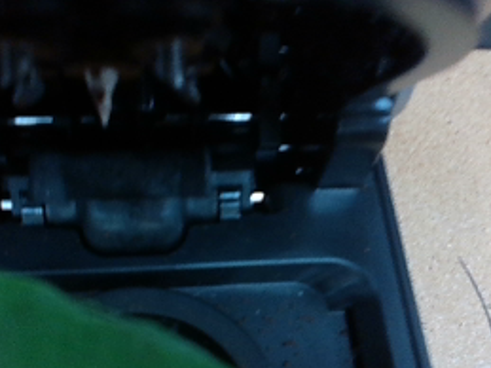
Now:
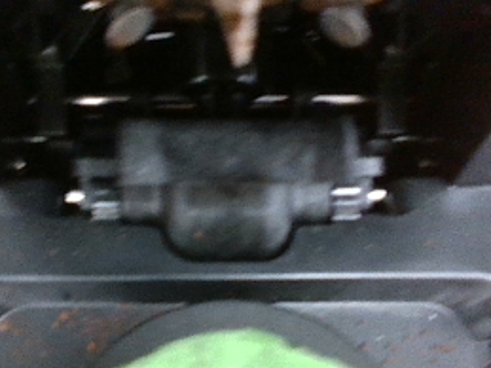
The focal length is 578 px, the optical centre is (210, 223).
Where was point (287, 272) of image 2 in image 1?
[181, 263]
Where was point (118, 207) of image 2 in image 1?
[43, 213]
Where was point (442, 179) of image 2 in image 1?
[307, 183]
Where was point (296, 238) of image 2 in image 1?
[189, 235]
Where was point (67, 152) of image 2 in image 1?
[1, 165]
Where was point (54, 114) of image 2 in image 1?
out of view
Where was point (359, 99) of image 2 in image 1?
[245, 117]
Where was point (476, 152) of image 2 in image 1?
[327, 164]
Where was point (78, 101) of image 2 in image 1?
[8, 122]
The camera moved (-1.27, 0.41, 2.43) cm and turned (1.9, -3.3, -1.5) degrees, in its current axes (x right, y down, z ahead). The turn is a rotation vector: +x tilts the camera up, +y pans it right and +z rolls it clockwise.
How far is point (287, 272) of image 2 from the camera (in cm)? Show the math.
Match in image 1: (181, 263)
Lens distortion: small
Corrected for the turn = (181, 263) rotated by (-1.9, 3.3, 1.5) degrees = (213, 282)
Parallax in x = 213 − 287 = -74 px
Pixels from centre = 213 − 210 = 3 px
Depth = (focal length × move right − pixels from centre × move ahead) / parallax = (578 × (-1.27) − 3 × 2.43) / (-74) = (-734.06 − 7.29) / (-74) = -741.35 / (-74) = 10.0 cm
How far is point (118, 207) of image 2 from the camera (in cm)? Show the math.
Match in image 1: (43, 213)
Lens distortion: small
Corrected for the turn = (43, 213) rotated by (-1.9, 3.3, 1.5) degrees = (79, 228)
Parallax in x = 79 − 118 = -39 px
Pixels from centre = 79 − 210 = -131 px
Depth = (focal length × move right − pixels from centre × move ahead) / parallax = (578 × (-1.27) − (-131) × 2.43) / (-39) = (-734.06 − (-318.33)) / (-39) = -415.73 / (-39) = 10.7 cm
